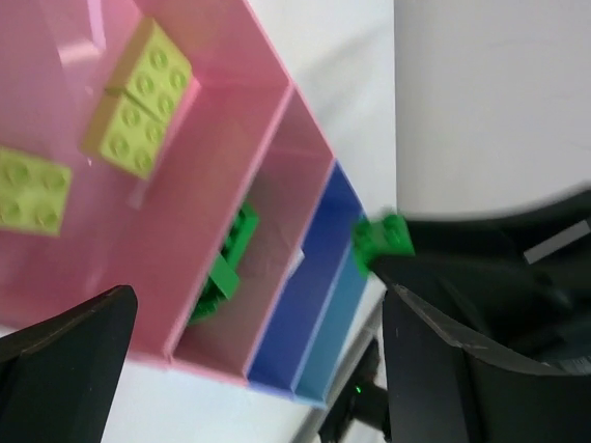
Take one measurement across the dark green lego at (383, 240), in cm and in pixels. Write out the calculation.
Real span ≈ 3.2 cm
Endpoints: (353, 249), (408, 234)
Span in the image = √((408 - 353)² + (249 - 234)²) = 57 px
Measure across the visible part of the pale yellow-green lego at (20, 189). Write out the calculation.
Real span ≈ 3.2 cm
Endpoints: (12, 229), (29, 155)
Span in the image = √((29 - 12)² + (229 - 155)²) = 76 px
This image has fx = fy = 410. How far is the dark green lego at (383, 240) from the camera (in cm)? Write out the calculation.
Distance = focal length × real span / span in the image = 410 × 3.2 / 57 = 23.0 cm
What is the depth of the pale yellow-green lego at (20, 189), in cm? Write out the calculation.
Distance = focal length × real span / span in the image = 410 × 3.2 / 76 = 17.3 cm
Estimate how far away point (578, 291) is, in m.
0.18
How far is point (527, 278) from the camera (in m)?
0.19
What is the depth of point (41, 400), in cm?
8.8
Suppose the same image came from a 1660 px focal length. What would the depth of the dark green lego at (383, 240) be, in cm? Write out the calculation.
Distance = focal length × real span / span in the image = 1660 × 3.2 / 57 = 93.2 cm
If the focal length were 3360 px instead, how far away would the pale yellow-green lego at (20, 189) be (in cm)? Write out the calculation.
Distance = focal length × real span / span in the image = 3360 × 3.2 / 76 = 141.5 cm
